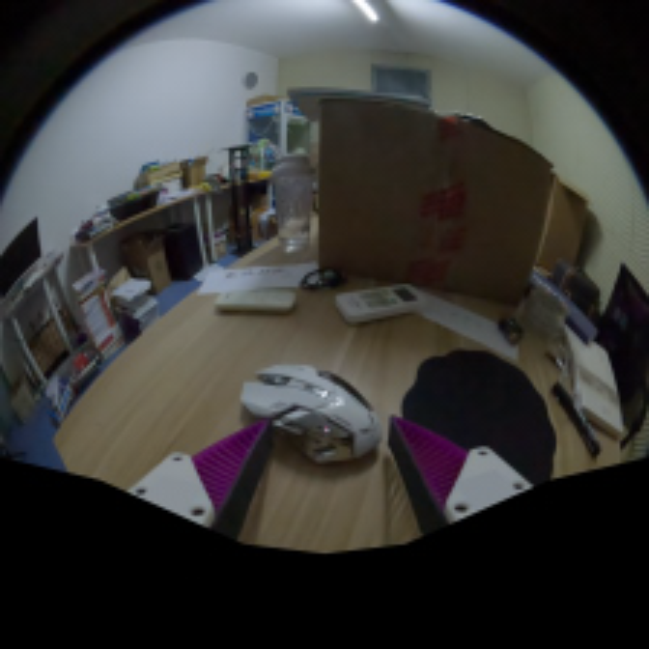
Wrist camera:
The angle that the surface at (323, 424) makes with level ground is 47 degrees.
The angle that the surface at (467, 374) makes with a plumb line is 90 degrees.
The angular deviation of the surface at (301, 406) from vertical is 77 degrees.
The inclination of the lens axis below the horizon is 37 degrees.
